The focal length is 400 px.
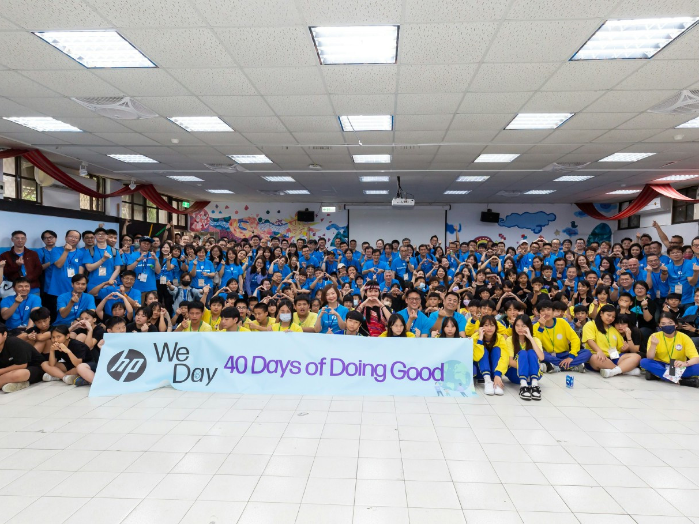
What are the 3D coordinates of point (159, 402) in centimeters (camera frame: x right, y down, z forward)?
(-174, 129, 373)

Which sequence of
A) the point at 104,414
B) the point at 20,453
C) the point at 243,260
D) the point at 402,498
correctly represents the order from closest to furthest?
1. the point at 402,498
2. the point at 20,453
3. the point at 104,414
4. the point at 243,260

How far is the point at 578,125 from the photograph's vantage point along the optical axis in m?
5.11

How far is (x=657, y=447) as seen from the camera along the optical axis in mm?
2865

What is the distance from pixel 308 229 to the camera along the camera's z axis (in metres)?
13.5

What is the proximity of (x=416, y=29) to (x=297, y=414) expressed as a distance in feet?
10.5

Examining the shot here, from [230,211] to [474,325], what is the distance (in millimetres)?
10635

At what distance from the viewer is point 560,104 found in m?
4.41

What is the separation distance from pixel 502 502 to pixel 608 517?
0.53 meters

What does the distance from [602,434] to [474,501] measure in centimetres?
151

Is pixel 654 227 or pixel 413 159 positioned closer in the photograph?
pixel 413 159

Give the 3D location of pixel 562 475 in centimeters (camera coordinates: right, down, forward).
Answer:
(134, 134, 250)

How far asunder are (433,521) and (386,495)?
0.32 metres

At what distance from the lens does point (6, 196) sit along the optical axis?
718cm

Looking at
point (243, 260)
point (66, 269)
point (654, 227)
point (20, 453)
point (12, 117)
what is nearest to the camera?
point (20, 453)

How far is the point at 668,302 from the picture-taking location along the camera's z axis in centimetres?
513

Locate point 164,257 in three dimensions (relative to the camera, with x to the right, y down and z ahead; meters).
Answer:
(-3.28, -0.07, 7.21)

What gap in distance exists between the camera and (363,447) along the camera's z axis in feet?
9.35

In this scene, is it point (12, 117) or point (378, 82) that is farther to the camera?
point (12, 117)

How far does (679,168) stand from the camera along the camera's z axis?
747 centimetres

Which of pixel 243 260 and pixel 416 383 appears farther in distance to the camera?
pixel 243 260

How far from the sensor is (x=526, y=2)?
2615 millimetres

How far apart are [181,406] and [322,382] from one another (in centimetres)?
128
